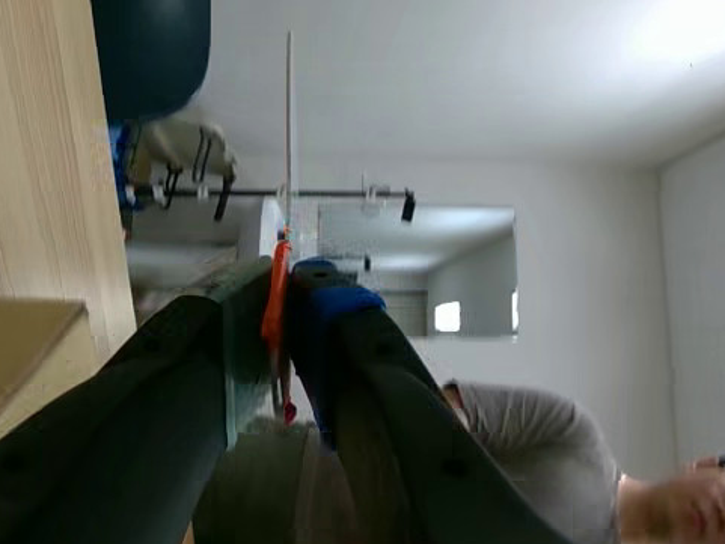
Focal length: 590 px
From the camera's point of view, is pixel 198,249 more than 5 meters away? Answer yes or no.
no
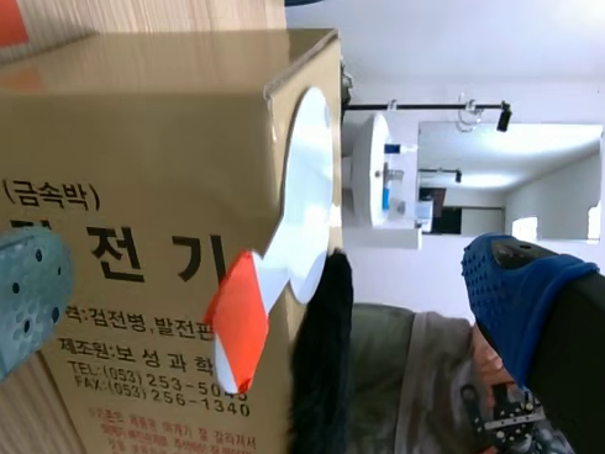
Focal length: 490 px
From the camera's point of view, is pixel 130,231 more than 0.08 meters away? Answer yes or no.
yes
